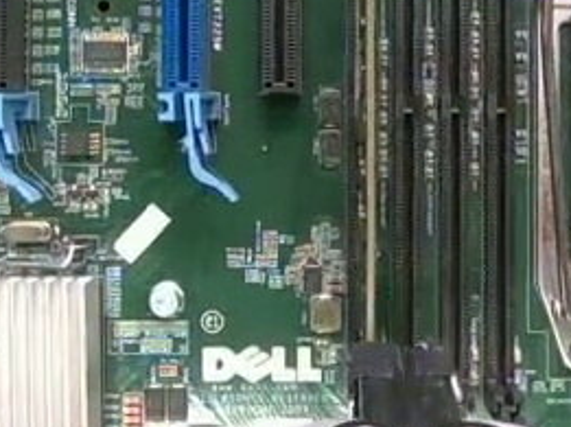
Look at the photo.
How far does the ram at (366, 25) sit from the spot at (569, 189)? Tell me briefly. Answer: I'd say 58 millimeters.
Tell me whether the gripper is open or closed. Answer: The gripper looks closed, with its black fingertips together.
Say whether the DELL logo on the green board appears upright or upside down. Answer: The DELL logo appears upright.
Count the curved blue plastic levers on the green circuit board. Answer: There are two curved blue plastic levers.
